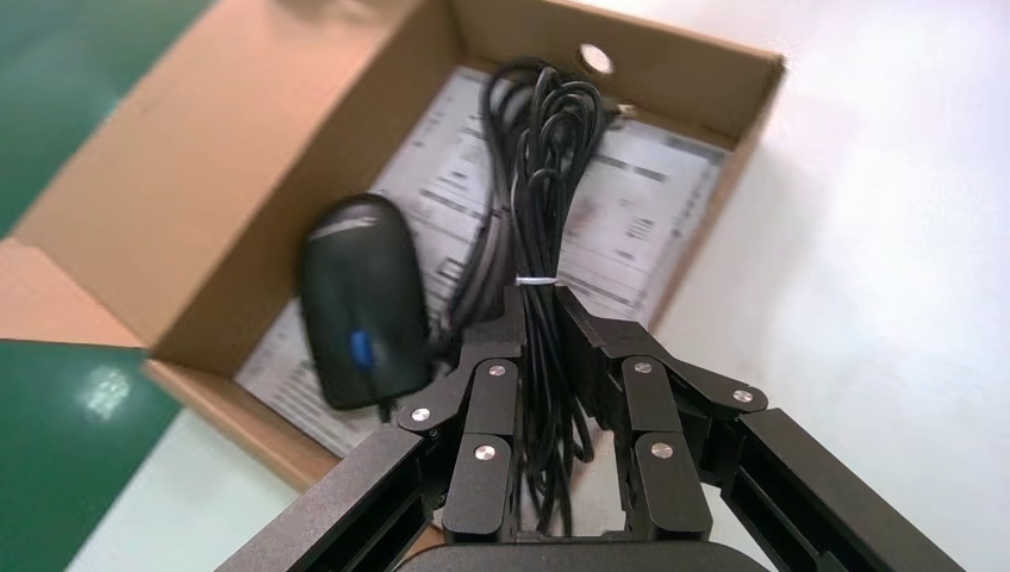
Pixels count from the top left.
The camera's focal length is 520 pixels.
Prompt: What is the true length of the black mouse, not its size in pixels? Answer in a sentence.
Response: Physically, the black mouse is about 9.9 cm in length.

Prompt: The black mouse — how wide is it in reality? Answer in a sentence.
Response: The physical width of the black mouse comes out to 5.7 cm.

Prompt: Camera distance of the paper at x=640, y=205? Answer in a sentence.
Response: Judging by eye, the paper at x=640, y=205 is 25.4 cm from the camera.

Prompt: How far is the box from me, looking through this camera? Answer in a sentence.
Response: The box is at a depth of 25.3 cm.

